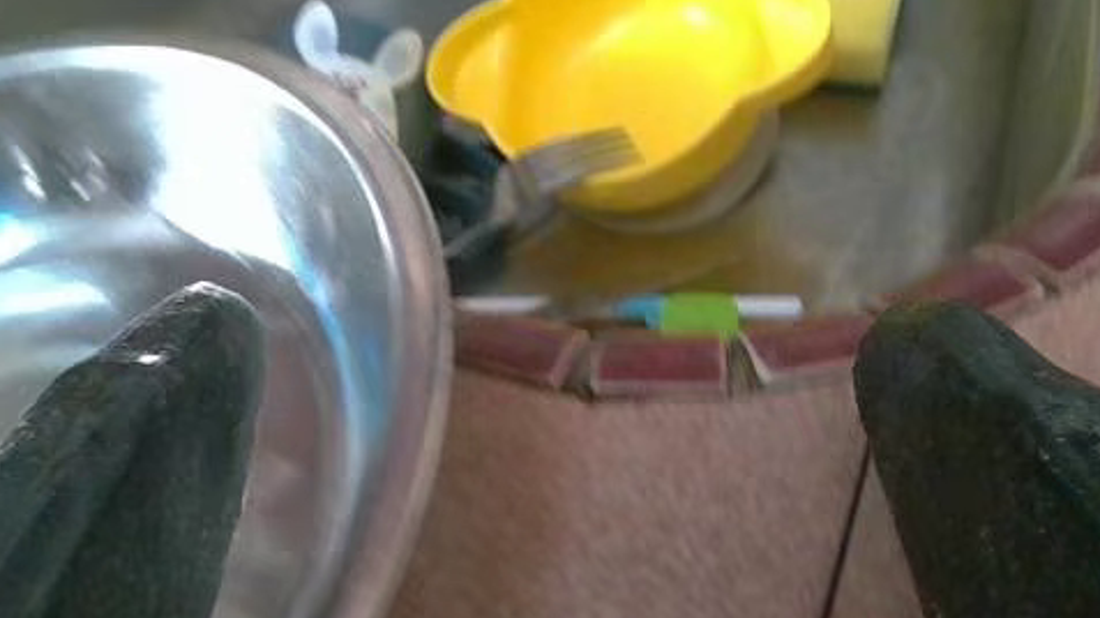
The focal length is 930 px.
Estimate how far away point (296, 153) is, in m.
0.141
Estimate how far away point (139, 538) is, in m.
0.069
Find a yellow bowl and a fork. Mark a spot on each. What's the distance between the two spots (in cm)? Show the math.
Yellow bowl: at (644, 26), depth ~ 35.6 cm
Fork: at (526, 187), depth ~ 33.3 cm
Difference in the image plane ~ 7.9 cm
Depth difference = 35.6 - 33.3 = 2.3 cm
Distance = sqrt(difference in the image plane**2 + depth difference**2) = sqrt(7.9**2 + 2.3**2) = 8.2 cm
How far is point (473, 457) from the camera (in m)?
0.125
